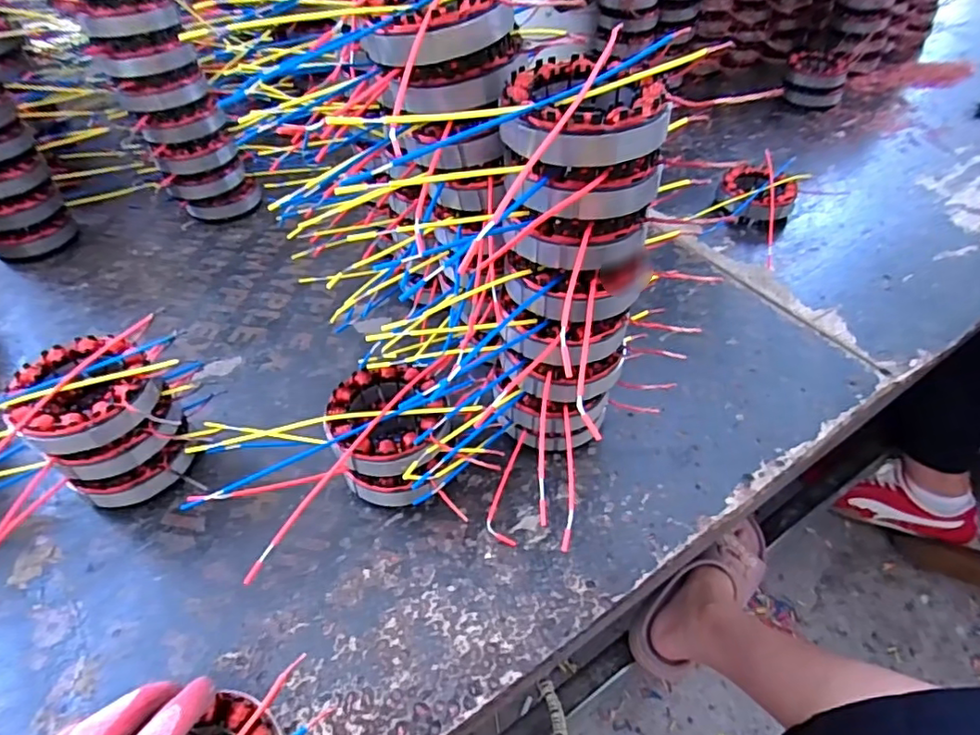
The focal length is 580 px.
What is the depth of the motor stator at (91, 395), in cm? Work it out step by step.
Endpoints: (20, 368), (163, 368)
Real size: about 9.7 cm
Size in pixels = 163 - 20 = 143 px
Depth = focal length * real size / size in pixels = 580 * 9.7 / 143 = 39.3 cm
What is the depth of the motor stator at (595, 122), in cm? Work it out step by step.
Endpoints: (502, 104), (670, 112)
Real size: about 8.9 cm
Size in pixels = sqrt((670 - 502)^2 + (112 - 104)^2) = 168 px
Depth = focal length * real size / size in pixels = 580 * 8.9 / 168 = 30.7 cm
